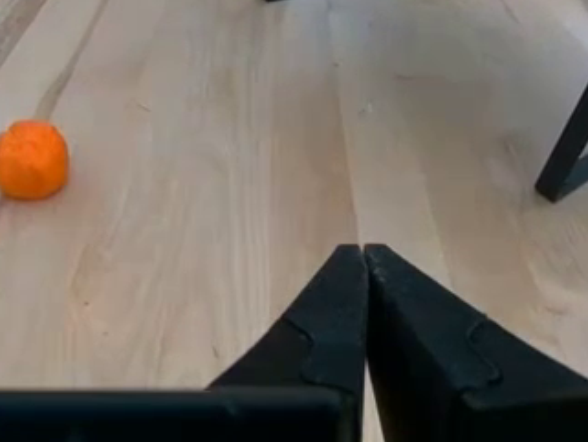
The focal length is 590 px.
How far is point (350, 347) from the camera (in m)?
0.067
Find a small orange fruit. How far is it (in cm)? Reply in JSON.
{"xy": [32, 160], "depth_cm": 30.0}
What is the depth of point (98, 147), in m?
0.352
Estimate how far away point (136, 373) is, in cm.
24.7
